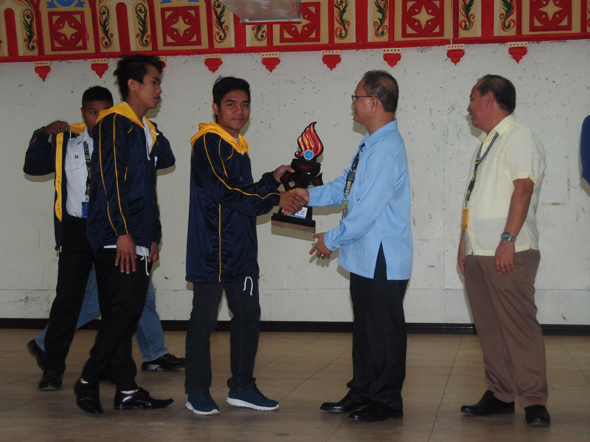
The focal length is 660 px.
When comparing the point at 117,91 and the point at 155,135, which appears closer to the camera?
the point at 155,135

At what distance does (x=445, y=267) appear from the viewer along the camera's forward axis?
19.9 ft

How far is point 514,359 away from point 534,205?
2.56 feet

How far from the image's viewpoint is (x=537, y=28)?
18.9 ft

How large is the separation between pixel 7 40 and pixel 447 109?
4.28 m

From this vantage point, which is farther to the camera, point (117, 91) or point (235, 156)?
point (117, 91)

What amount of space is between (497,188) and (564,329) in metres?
3.24

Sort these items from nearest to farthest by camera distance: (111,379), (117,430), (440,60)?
(117,430) < (111,379) < (440,60)

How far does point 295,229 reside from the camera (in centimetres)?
361

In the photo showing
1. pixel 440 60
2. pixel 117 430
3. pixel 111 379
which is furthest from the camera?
pixel 440 60

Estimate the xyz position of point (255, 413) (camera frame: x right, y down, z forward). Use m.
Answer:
(-0.21, 0.99, 3.39)

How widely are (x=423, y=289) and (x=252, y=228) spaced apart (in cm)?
303

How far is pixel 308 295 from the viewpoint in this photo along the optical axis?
245 inches

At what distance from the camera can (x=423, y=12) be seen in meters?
5.84

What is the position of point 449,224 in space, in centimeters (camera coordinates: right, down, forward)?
(141, 3, 604)

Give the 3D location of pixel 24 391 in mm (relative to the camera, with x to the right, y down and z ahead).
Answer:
(-1615, 1021, 3890)

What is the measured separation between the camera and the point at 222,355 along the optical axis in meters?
5.09

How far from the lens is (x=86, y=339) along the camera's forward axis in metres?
5.78

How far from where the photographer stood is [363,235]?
3220mm

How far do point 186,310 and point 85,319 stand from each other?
2.00m

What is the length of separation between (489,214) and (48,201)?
15.4ft

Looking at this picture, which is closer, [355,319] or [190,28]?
[355,319]

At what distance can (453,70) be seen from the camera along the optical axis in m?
5.99
